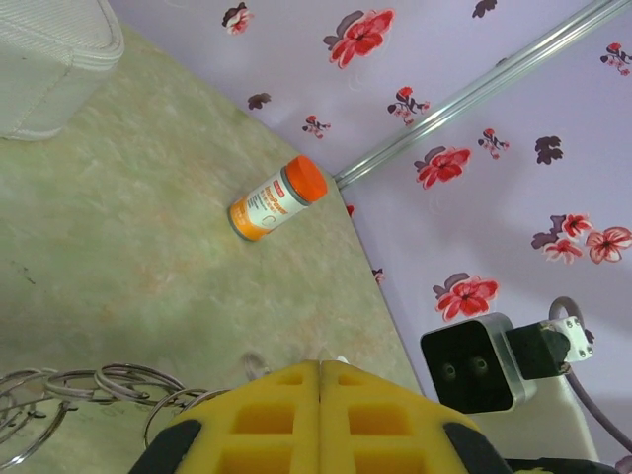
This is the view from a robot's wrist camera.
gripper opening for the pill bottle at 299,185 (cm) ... 4.9
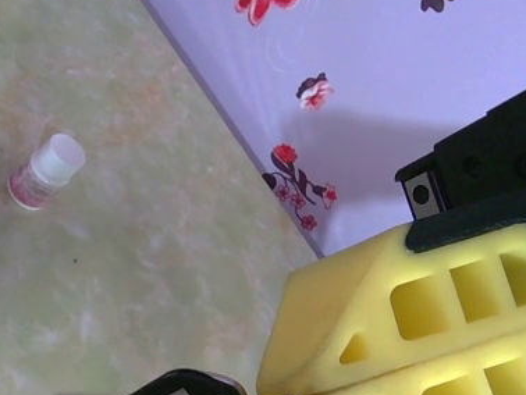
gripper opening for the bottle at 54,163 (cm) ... 2.6
